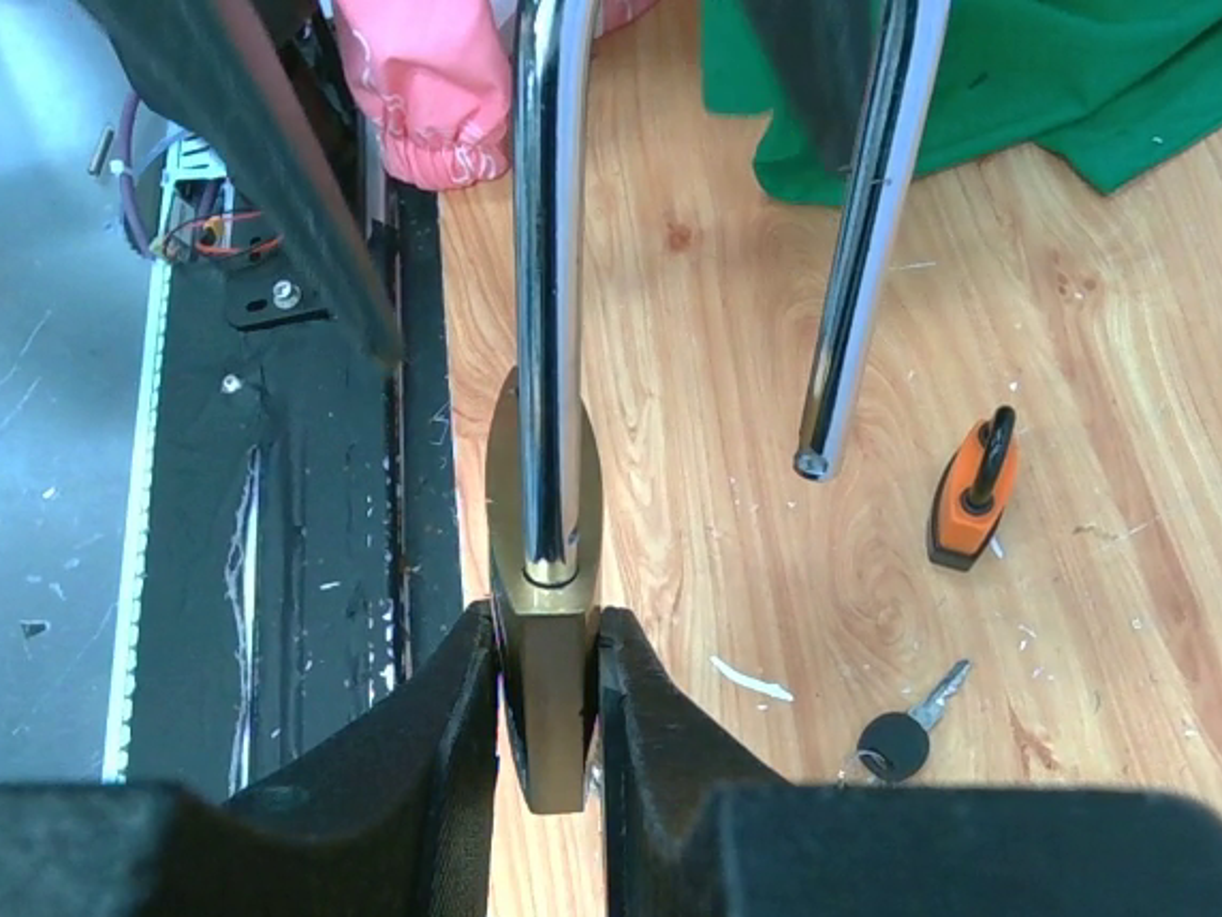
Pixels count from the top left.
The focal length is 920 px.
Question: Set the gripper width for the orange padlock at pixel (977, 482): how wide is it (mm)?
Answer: Roughly 22 mm.

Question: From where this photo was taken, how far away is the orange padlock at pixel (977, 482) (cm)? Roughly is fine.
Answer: Roughly 30 cm.

